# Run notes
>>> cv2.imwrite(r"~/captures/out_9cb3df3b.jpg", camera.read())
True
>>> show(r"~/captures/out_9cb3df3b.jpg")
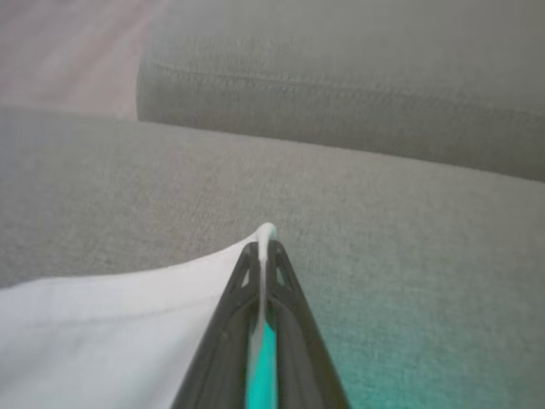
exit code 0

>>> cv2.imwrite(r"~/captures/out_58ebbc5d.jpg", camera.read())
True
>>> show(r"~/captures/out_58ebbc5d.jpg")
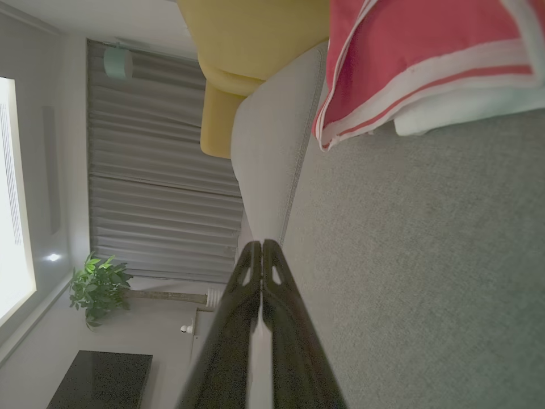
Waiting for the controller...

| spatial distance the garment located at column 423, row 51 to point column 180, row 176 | 3641 millimetres |
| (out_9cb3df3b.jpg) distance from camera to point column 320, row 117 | 287 millimetres |
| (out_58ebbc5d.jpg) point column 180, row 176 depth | 3554 millimetres |
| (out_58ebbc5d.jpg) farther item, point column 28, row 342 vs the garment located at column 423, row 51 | point column 28, row 342 |
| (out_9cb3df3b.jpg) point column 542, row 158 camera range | 262 millimetres |
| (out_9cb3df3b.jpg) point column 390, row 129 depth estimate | 279 millimetres |
